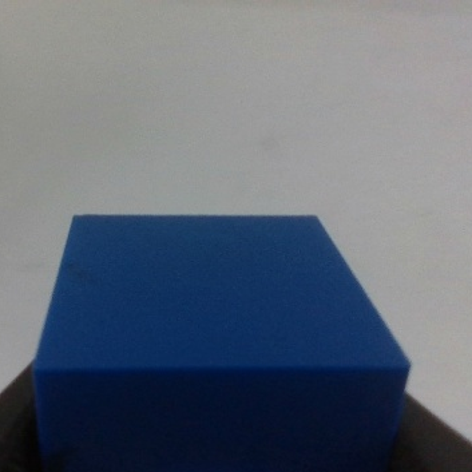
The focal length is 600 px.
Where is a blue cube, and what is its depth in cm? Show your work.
Pixel: (222, 365)
Opposite edges: (39, 348), (399, 348)
Apparent span = 399 - 39 = 360 px
Physical span ~ 5.4 cm
Depth = focal length * physical span / apparent span = 600 * 5.4 / 360 = 9.0 cm
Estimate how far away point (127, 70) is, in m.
0.268
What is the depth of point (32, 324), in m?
0.274
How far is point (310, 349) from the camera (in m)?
0.089
